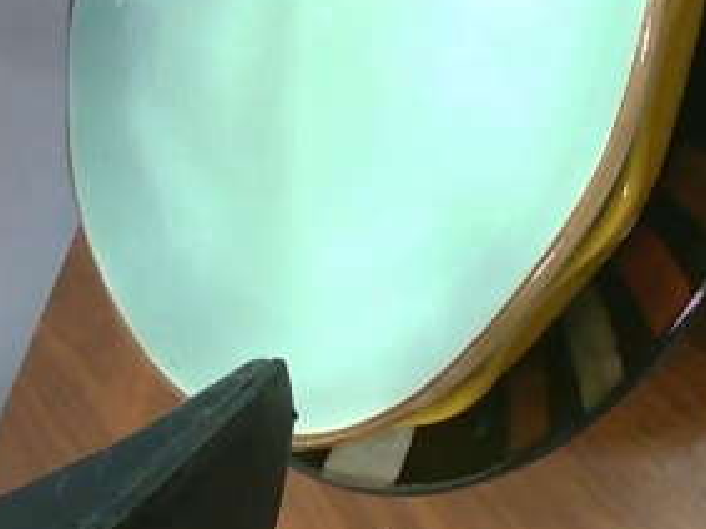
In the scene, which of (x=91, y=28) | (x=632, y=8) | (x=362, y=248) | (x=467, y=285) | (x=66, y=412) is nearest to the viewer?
(x=632, y=8)

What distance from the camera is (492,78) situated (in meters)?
0.181

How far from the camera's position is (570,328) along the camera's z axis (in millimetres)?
192

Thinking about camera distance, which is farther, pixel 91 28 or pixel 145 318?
pixel 91 28

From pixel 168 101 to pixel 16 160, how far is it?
7.93 inches

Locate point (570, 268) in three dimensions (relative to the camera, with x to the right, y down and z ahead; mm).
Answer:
(36, 1, 162)

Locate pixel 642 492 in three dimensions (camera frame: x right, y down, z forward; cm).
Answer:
(6.9, 5.5, 22.8)

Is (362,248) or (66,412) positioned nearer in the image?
(362,248)

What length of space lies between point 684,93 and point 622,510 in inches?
4.24

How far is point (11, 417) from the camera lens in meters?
0.476

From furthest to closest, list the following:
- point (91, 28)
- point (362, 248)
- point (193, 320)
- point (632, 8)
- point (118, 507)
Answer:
point (91, 28)
point (193, 320)
point (362, 248)
point (632, 8)
point (118, 507)

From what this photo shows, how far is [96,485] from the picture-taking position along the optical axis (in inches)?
3.92

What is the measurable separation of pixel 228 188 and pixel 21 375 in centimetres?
26.4

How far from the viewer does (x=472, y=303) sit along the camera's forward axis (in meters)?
0.175

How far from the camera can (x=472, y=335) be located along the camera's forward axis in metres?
0.172

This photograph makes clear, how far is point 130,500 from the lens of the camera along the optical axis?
0.095m

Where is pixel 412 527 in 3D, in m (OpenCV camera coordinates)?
(0.018, 0.076, 0.283)

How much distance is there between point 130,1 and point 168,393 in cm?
15.6

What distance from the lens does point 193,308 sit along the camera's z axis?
9.63 inches

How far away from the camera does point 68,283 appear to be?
446 mm

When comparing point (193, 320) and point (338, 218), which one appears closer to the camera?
point (338, 218)

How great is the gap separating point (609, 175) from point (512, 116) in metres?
0.026

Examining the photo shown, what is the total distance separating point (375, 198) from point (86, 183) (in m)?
0.113
